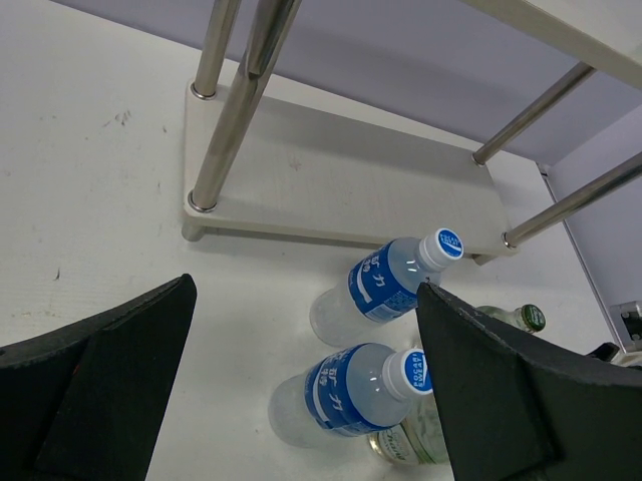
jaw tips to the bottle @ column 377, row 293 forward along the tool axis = 11.4 cm
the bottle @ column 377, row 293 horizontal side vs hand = right
